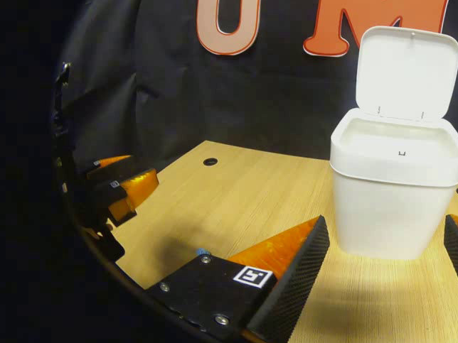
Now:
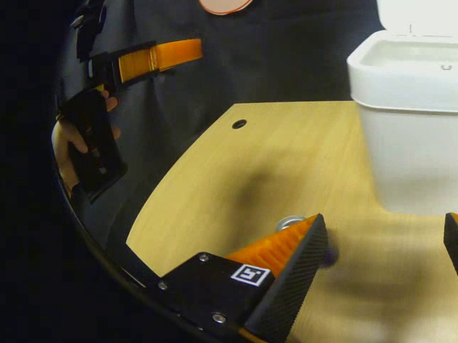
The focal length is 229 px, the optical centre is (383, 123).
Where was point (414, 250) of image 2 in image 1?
[366, 288]
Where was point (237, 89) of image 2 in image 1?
[211, 128]
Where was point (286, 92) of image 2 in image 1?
[257, 140]
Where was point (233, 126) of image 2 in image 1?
[204, 162]
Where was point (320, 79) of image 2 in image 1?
[292, 133]
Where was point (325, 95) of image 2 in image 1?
[295, 150]
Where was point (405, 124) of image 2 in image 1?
[366, 189]
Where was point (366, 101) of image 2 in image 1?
[340, 169]
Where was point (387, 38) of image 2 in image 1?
[359, 116]
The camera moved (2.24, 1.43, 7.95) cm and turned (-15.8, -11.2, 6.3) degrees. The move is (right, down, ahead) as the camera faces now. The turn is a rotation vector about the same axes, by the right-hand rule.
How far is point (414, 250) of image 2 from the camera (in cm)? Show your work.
Match in image 1: (366, 288)
Lens distortion: too large to triangulate
Estimated depth ~ 29.7 cm
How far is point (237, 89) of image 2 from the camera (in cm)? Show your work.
Match in image 1: (211, 128)
Lens distortion: too large to triangulate
Estimated depth ~ 64.9 cm
